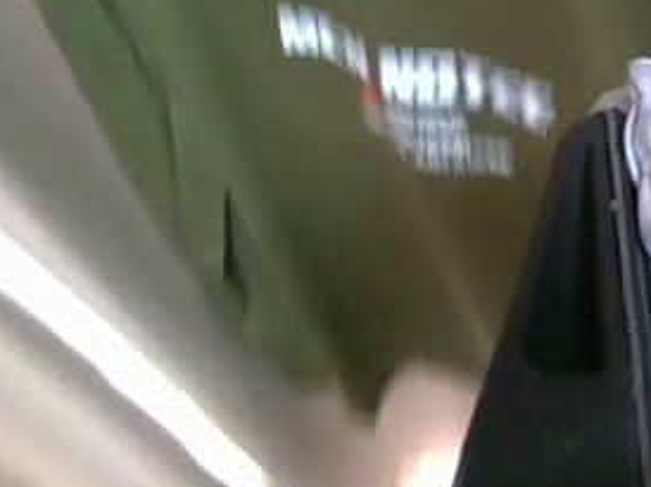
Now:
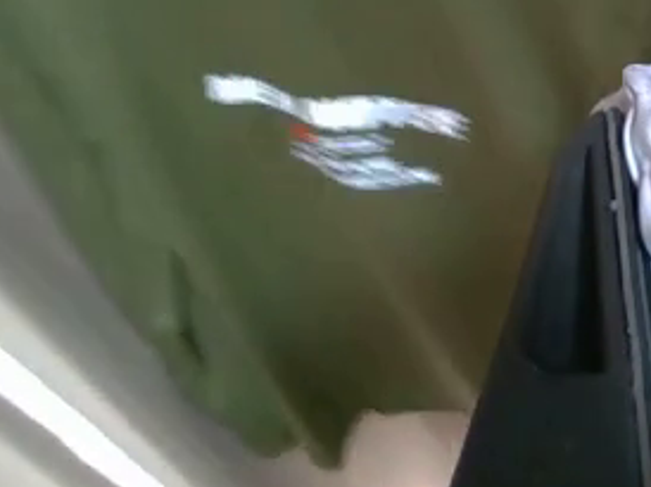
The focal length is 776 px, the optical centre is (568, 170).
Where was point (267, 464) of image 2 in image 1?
[303, 397]
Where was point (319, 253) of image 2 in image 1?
[376, 209]
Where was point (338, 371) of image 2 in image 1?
[380, 324]
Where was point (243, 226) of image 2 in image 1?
[299, 173]
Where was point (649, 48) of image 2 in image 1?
out of view
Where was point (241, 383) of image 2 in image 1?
[280, 322]
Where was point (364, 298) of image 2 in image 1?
[418, 259]
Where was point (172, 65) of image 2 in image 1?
out of view
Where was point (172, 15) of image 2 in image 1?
out of view
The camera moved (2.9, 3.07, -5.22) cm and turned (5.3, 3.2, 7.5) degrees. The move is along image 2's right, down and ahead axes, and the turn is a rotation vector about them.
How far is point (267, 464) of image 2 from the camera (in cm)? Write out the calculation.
In image 1: (303, 397)
Lens distortion: small
Corrected for the turn = (303, 397) rotated by (-5.3, -3.2, -7.5) degrees = (282, 521)
Disparity in y = 521 - 464 = 57 px
Pixels from centre = 521 - 170 = 351 px
Depth = (focal length * move down - pixels from centre * move ahead) / disparity = (776 * 3.07 - 351 * (-5.22)) / 57 = (2382.32 - (-1832.22)) / 57 = 4214.54 / 57 = 73.9 cm
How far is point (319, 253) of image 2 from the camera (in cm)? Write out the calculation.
In image 1: (376, 209)
Lens distortion: small
Corrected for the turn = (376, 209) rotated by (-5.3, -3.2, -7.5) degrees = (339, 311)
Disparity in y = 311 - 253 = 58 px
Pixels from centre = 311 - 170 = 141 px
Depth = (focal length * move down - pixels from centre * move ahead) / disparity = (776 * 3.07 - 141 * (-5.22)) / 58 = (2382.32 - (-736.02)) / 58 = 3118.34 / 58 = 53.8 cm
